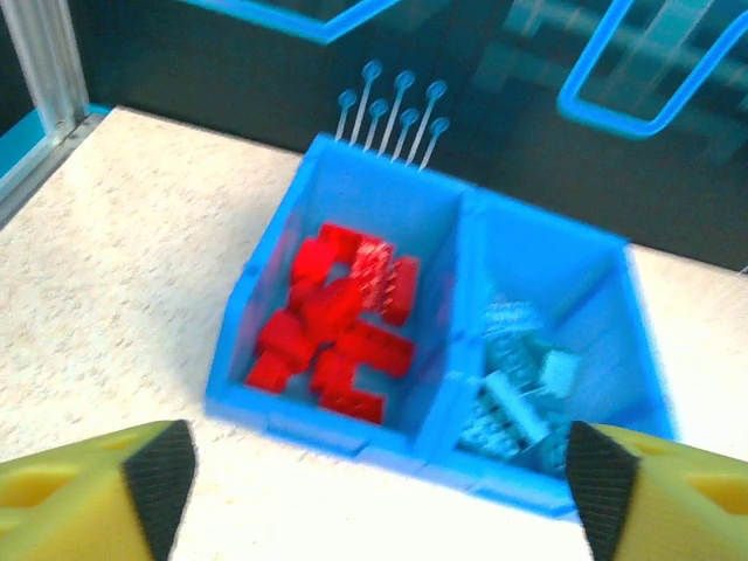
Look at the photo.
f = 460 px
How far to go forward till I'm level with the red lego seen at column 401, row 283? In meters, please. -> ~0.309 meters
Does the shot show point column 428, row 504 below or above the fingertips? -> below
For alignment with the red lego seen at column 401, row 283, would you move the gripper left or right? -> right
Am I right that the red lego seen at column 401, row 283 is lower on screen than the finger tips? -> no
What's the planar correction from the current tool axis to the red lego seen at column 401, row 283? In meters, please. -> right by 0.018 meters and down by 0.122 meters
